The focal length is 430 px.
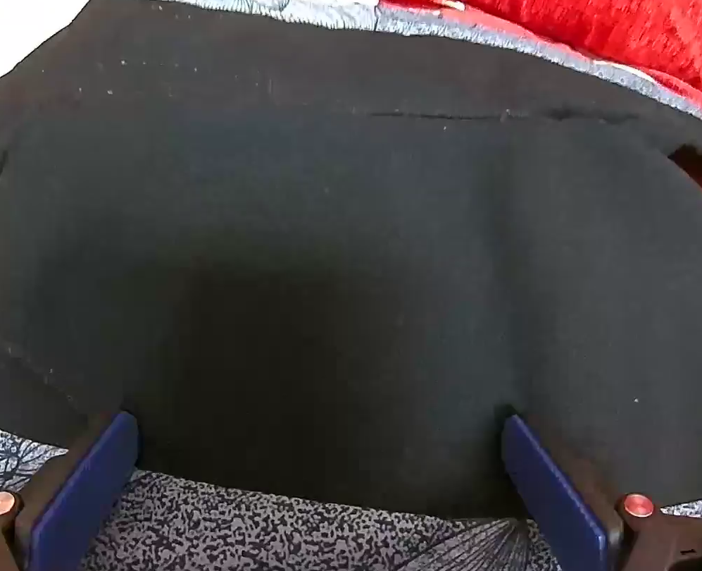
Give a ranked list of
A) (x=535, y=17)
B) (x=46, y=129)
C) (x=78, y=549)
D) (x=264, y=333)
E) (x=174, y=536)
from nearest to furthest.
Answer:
(x=78, y=549), (x=174, y=536), (x=264, y=333), (x=46, y=129), (x=535, y=17)

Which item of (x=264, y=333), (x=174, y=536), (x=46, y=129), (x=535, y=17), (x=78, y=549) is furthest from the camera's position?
(x=535, y=17)

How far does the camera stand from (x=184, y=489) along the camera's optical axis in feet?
0.311

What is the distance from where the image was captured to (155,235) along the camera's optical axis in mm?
124

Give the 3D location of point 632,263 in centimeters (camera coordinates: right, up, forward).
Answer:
(10.7, 0.8, 13.9)

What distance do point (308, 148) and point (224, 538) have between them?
0.125 meters

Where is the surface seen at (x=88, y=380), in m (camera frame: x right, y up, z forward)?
(-0.073, -0.027, 0.103)

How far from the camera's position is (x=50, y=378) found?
0.331 ft

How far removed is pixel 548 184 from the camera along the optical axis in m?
0.150

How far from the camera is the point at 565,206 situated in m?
0.146

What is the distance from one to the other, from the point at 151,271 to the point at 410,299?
0.077 m

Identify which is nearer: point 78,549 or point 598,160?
point 78,549

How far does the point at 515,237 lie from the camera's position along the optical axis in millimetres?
138

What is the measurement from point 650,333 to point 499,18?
0.343 m

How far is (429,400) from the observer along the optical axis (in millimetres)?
112

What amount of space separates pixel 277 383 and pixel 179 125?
0.339 feet

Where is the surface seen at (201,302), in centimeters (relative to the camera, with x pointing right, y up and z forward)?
(-4.2, -0.5, 11.7)

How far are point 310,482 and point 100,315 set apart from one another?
7.6 cm

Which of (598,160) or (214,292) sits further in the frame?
(598,160)

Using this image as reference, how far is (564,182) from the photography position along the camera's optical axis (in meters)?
0.152

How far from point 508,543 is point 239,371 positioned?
3.38 inches

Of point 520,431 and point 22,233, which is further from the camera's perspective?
point 22,233

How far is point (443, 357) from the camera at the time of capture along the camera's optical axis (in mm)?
118
